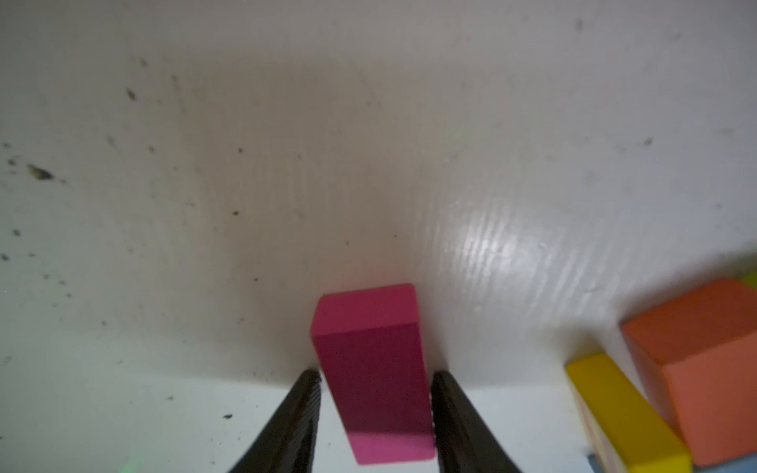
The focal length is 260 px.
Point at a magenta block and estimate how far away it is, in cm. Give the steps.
Location: (367, 327)
Edges: (328, 383), (426, 370)
Apparent span = sqrt((426 - 328)^2 + (383 - 370)^2) = 99 px
Physical span: about 2.8 cm
Depth = focal length * physical span / apparent span = 260 * 2.8 / 99 = 7.4 cm
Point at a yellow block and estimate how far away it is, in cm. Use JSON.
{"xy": [623, 409], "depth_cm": 7.6}
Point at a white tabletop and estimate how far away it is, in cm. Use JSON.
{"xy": [287, 164], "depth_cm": 6.1}
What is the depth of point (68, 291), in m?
0.079
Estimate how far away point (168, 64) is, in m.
0.053
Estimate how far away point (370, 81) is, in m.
0.054
